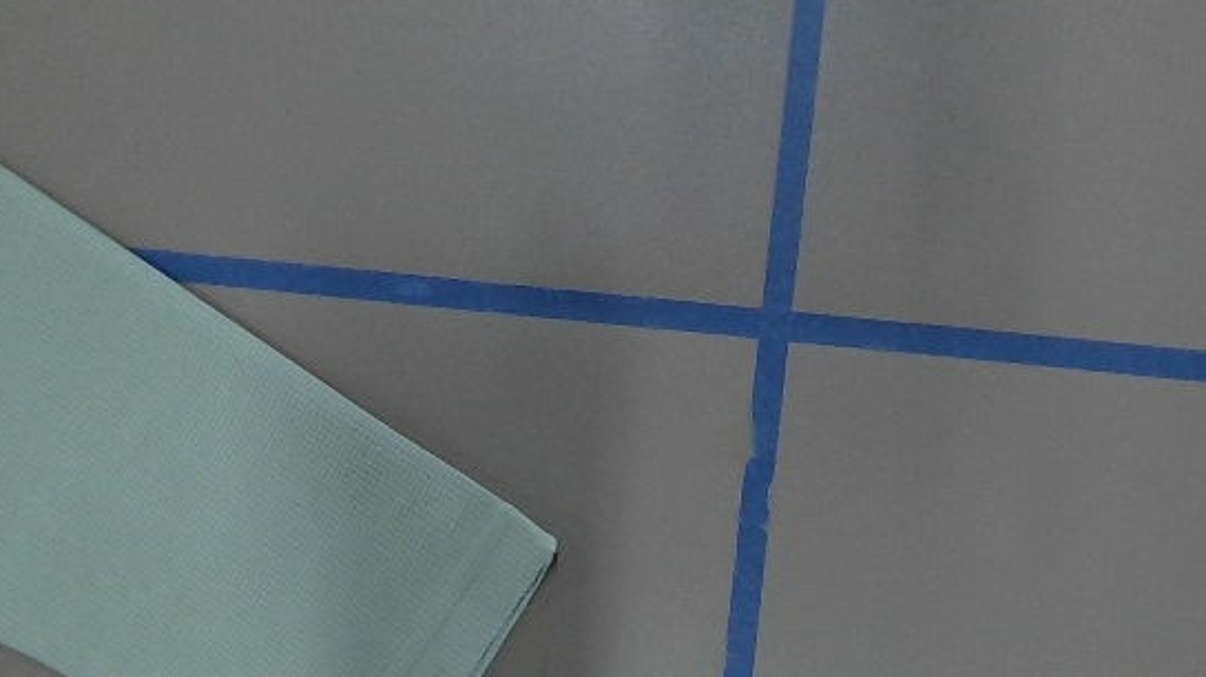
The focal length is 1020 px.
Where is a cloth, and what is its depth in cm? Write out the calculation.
Location: (186, 525)
Endpoints: (43, 662), (258, 340)
Apparent span = √((258 − 43)² + (662 − 340)²) = 387 px
Actual span ≈ 13.2 cm
Distance from the camera = focal length × actual span ÷ apparent span = 1020 × 13.2 ÷ 387 = 34.8 cm
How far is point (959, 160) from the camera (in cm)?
33.6
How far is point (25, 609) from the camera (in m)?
0.345
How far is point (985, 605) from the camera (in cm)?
33.5
